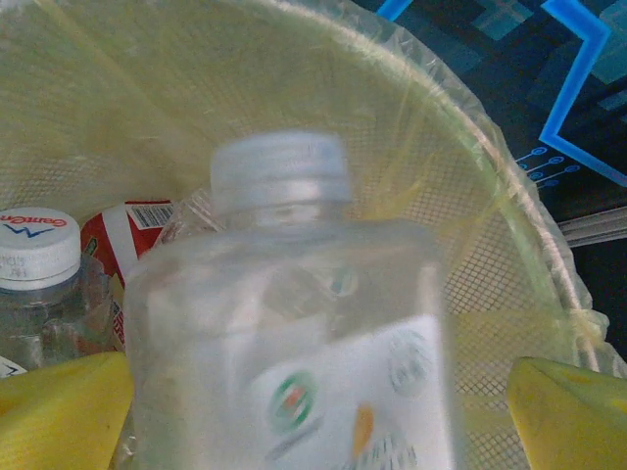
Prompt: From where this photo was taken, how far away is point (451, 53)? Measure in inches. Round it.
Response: about 14 in

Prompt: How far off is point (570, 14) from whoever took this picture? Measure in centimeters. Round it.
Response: about 30 cm

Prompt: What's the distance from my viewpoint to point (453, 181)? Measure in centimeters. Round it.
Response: about 17 cm

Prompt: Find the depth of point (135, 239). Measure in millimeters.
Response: about 210 mm

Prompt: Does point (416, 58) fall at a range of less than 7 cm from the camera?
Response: nope

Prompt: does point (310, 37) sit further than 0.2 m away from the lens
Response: nope

